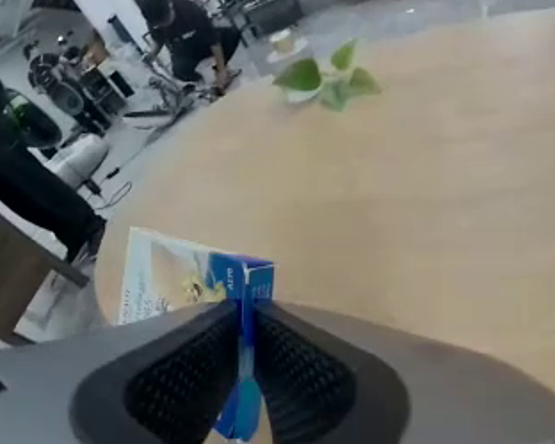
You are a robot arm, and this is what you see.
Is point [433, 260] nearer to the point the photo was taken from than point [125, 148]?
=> Yes
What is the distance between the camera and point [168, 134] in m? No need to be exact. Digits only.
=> 1.97
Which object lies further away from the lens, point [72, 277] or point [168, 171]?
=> point [72, 277]
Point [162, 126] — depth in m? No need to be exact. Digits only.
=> 2.11
